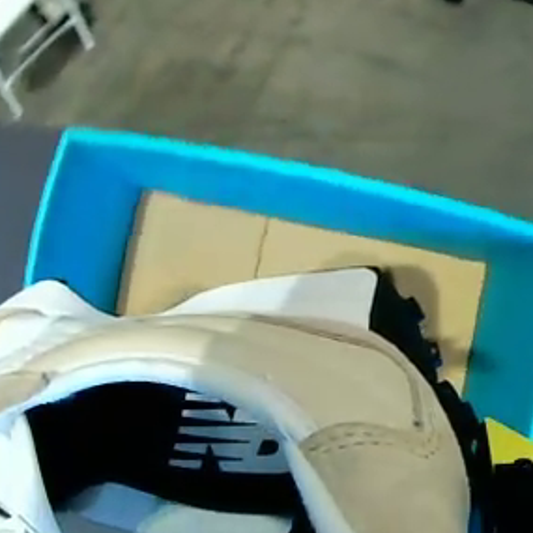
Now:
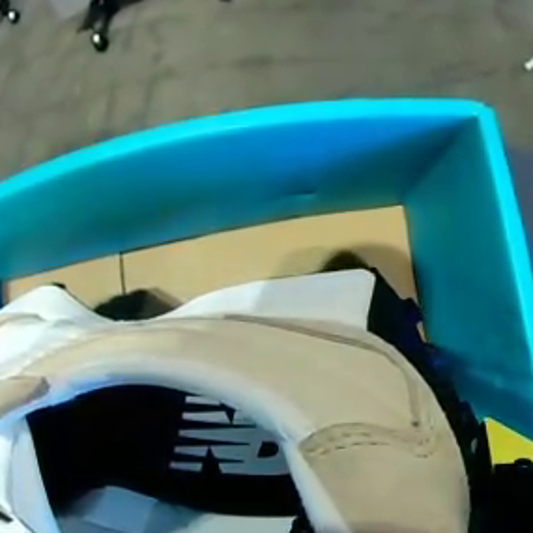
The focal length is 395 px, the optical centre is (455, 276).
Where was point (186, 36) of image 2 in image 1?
[328, 13]
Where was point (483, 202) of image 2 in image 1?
out of view
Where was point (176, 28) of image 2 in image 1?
[321, 2]
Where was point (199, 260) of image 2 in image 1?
[336, 247]
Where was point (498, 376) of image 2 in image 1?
[518, 396]
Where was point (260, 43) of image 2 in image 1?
[393, 48]
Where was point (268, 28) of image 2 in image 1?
[404, 37]
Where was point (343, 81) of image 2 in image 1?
[454, 110]
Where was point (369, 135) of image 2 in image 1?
[499, 232]
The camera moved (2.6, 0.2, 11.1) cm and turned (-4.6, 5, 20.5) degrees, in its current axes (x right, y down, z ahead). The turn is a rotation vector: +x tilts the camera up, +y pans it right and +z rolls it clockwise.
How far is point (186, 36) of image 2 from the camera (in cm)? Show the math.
Same point in image 1: (328, 13)
Lens distortion: too large to triangulate
Depth ≈ 88.8 cm
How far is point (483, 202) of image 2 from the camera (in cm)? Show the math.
Same point in image 1: out of view, so can't triangulate
Depth ≈ 16.1 cm
